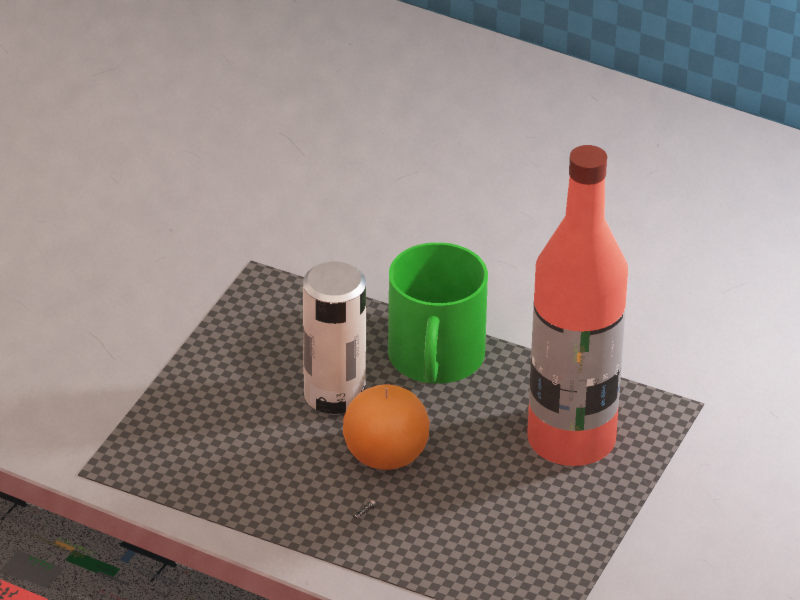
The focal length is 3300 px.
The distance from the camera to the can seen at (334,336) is 2.78 m.
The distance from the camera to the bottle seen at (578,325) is 2.69 m.
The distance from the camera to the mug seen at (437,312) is 2.82 m.
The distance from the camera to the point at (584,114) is 3.18 m.
